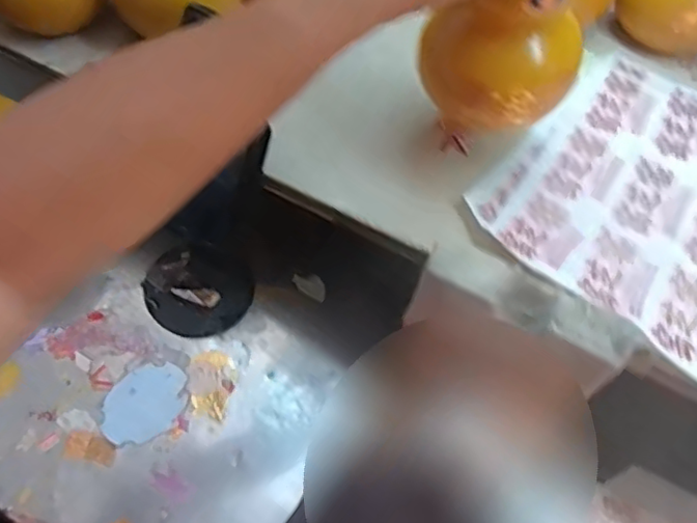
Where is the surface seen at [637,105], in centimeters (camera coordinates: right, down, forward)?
(23.2, -12.6, 51.5)

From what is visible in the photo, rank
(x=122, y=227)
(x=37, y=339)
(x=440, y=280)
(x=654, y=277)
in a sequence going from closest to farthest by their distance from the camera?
(x=122, y=227)
(x=440, y=280)
(x=654, y=277)
(x=37, y=339)

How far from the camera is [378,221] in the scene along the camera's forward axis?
1.437ft

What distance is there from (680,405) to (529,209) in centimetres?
19.7

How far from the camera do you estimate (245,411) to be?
482 mm

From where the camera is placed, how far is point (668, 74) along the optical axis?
0.54 metres

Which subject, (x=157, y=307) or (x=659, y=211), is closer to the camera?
(x=659, y=211)

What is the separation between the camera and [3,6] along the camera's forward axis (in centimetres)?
48.5

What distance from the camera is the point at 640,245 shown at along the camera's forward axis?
1.442 ft

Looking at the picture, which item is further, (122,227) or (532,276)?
(532,276)

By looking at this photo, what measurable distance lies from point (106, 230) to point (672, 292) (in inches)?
13.83

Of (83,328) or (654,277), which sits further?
(83,328)

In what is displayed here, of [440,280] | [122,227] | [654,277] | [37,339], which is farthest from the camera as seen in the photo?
[37,339]

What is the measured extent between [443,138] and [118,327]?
299 mm

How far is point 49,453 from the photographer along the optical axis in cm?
44.5

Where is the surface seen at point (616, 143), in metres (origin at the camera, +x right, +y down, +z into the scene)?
(0.205, -0.090, 0.489)

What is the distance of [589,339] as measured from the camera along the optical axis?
1.212 ft

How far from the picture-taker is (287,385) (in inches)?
19.55

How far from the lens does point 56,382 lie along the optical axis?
0.47 metres

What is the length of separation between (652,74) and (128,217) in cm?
45.8

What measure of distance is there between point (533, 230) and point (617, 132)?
0.13 meters

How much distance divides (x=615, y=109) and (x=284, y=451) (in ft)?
1.22

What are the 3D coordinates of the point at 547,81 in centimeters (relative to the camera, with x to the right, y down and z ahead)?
(12.4, -11.3, 39.8)
